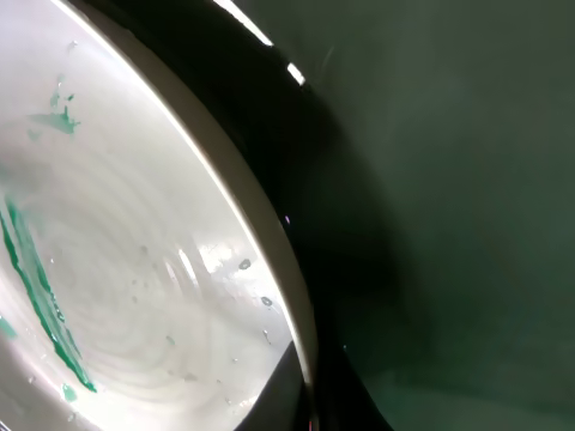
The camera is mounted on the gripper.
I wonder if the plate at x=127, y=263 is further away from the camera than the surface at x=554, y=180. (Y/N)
Y
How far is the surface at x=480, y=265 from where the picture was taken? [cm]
7.0 centimeters
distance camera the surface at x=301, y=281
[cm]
8.2 centimeters
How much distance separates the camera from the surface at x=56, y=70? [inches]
3.9 inches
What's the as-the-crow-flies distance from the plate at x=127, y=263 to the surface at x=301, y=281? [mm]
61 millimeters
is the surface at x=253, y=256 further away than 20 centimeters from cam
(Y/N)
N
